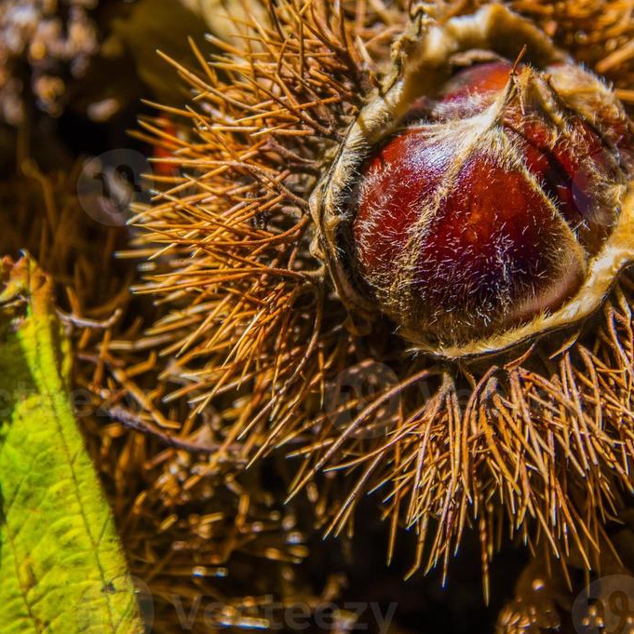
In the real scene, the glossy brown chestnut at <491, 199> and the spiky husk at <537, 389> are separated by two centimetres, point to point.
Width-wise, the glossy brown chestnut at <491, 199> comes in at three centimetres.
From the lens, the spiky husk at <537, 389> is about fourteen centimetres away.
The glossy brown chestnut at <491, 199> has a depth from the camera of fourteen centimetres.
